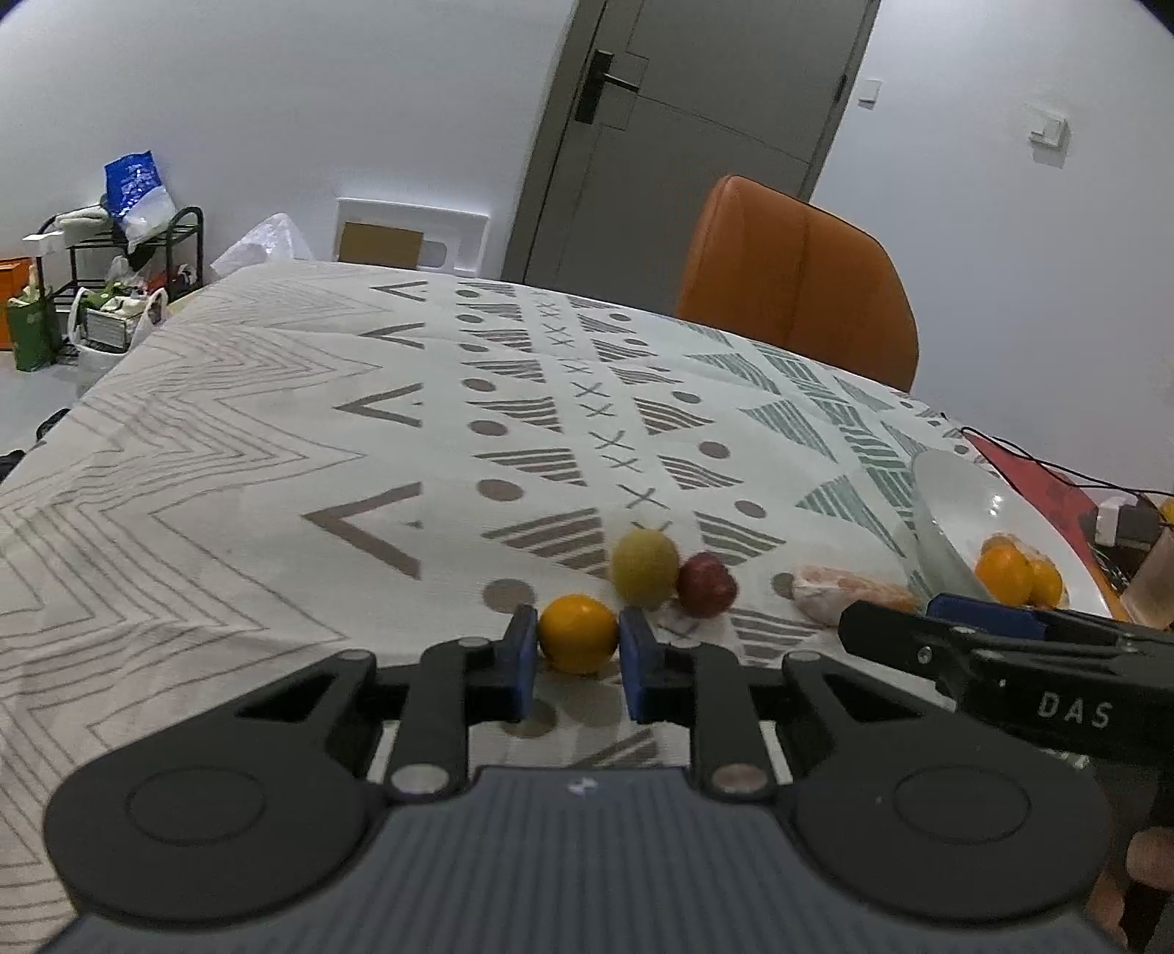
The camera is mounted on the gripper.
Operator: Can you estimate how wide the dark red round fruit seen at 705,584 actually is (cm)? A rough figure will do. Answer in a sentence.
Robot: The true width of the dark red round fruit seen at 705,584 is 2 cm.
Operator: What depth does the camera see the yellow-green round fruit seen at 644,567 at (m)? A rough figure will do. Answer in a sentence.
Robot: The yellow-green round fruit seen at 644,567 appears at a camera distance of 0.19 m.
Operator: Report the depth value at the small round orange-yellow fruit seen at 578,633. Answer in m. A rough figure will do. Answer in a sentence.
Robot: The small round orange-yellow fruit seen at 578,633 is at a depth of 0.13 m.
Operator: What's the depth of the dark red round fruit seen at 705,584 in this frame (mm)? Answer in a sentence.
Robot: The dark red round fruit seen at 705,584 is at a depth of 193 mm.
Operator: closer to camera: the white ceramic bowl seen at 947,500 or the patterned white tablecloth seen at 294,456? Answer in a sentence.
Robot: Of the white ceramic bowl seen at 947,500 and the patterned white tablecloth seen at 294,456, the lower depth value goes to the patterned white tablecloth.
